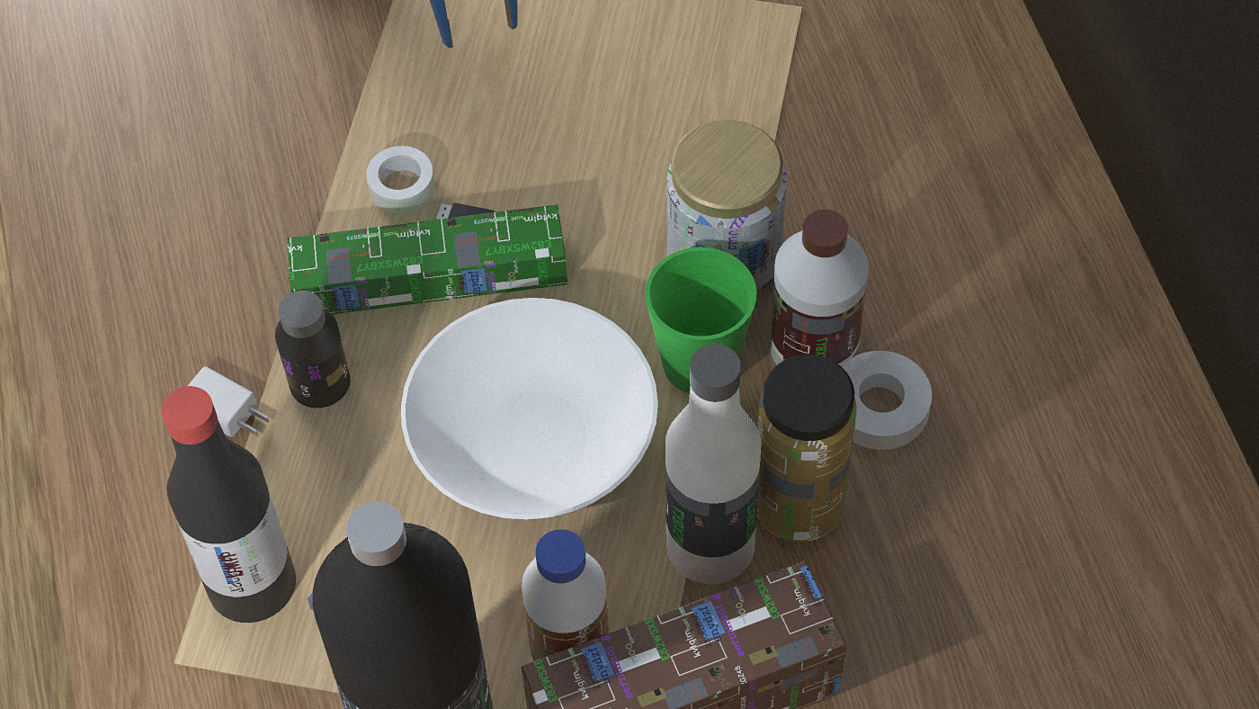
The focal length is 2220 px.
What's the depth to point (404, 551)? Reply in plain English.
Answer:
Looks like 1.18 m.
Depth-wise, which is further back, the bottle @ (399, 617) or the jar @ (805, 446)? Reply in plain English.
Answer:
The jar is the more distant one.
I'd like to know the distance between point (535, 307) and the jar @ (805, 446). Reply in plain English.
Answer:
Best guess: 0.26 m.
